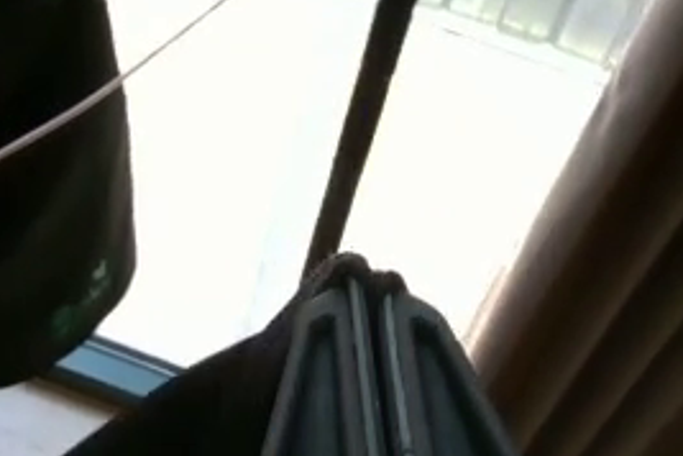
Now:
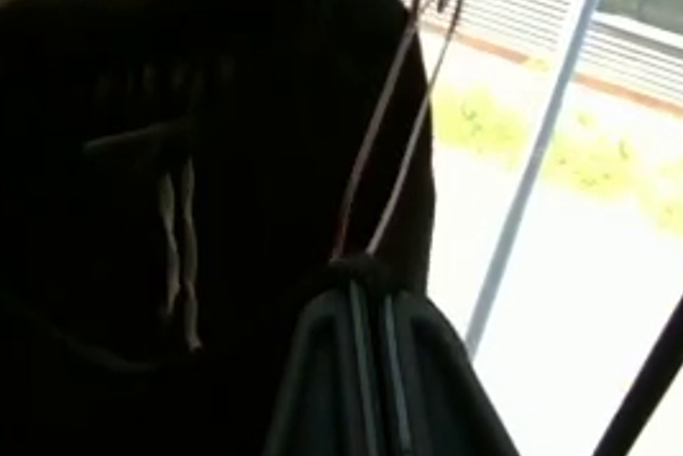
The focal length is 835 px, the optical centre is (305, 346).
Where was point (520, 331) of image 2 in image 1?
[268, 265]
